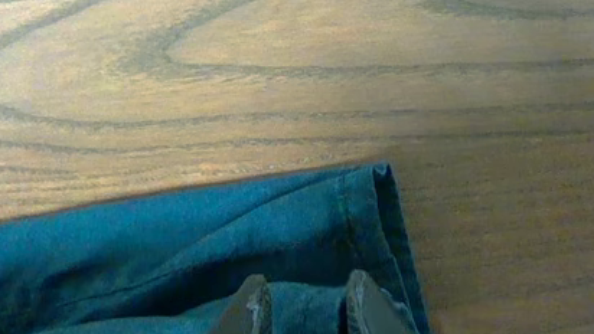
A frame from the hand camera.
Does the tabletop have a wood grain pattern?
Yes, the tabletop shows a wood grain pattern.
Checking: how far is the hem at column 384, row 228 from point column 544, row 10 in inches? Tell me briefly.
roughly 4.1 inches
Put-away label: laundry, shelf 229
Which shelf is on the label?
Shelf 229
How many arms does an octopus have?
An octopus has eight arms.
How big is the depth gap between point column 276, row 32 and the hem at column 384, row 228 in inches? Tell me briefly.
1.5 inches behind.
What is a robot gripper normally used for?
Grasping and holding objects
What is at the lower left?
It is a piece of blue fabric, possibly a garment.
